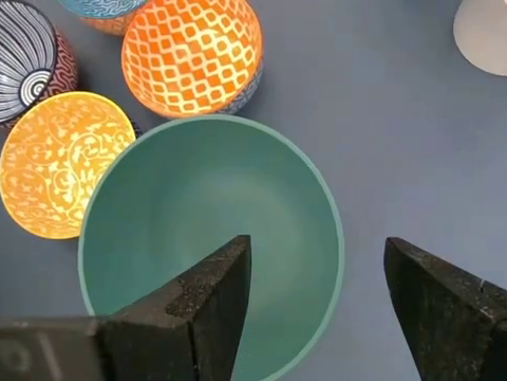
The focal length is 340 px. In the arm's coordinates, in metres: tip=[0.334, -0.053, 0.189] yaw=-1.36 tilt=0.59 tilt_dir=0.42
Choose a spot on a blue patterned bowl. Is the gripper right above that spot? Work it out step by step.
Blue patterned bowl: at (11, 59)
Going straight down, the gripper lands at: (325, 257)
Gap right in the picture: about -0.335 m
Gap up in the picture: about 0.211 m
Picture right, in the arm's axes = (cos(yaw), sin(yaw)) = (cos(-1.36), sin(-1.36)) = (0.209, -0.978)
Picture up, in the arm's axes = (-sin(yaw), cos(yaw)) = (0.978, 0.209)
Move = gap right * picture right + gap up * picture up = -0.335 * (0.209, -0.978) + 0.211 * (0.978, 0.209) = (0.136, 0.372) m
Goal = tip + move = (0.334, -0.053) + (0.136, 0.372) = (0.470, 0.319) m
Length of the move = sqrt(0.136^2 + 0.372^2) = 0.396 m
Lined up (within 0.02 m)? 0.396 >= 0.02, so no
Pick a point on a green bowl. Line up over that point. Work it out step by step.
Green bowl: at (212, 180)
Going straight down, the gripper lands at: (325, 257)
Gap right in the picture: about -0.079 m
Gap up in the picture: about 0.054 m
Picture right, in the arm's axes = (cos(yaw), sin(yaw)) = (cos(-1.36), sin(-1.36)) = (0.209, -0.978)
Picture up, in the arm's axes = (-sin(yaw), cos(yaw)) = (0.978, 0.209)
Move = gap right * picture right + gap up * picture up = -0.079 * (0.209, -0.978) + 0.054 * (0.978, 0.209) = (0.036, 0.089) m
Goal = tip + move = (0.334, -0.053) + (0.036, 0.089) = (0.370, 0.036) m
Length of the move = sqrt(0.036^2 + 0.089^2) = 0.096 m
Lined up already (within 0.02 m)? 0.096 >= 0.02, so no
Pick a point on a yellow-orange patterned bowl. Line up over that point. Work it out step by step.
Yellow-orange patterned bowl: at (71, 135)
Going straight down, the gripper lands at: (325, 257)
Gap right in the picture: about -0.232 m
Gap up in the picture: about 0.111 m
Picture right, in the arm's axes = (cos(yaw), sin(yaw)) = (cos(-1.36), sin(-1.36)) = (0.209, -0.978)
Picture up, in the arm's axes = (-sin(yaw), cos(yaw)) = (0.978, 0.209)
Move = gap right * picture right + gap up * picture up = -0.232 * (0.209, -0.978) + 0.111 * (0.978, 0.209) = (0.060, 0.250) m
Goal = tip + move = (0.334, -0.053) + (0.060, 0.250) = (0.394, 0.197) m
Length of the move = sqrt(0.060^2 + 0.250^2) = 0.257 m
Lined up already (within 0.02 m)? 0.257 >= 0.02, so no
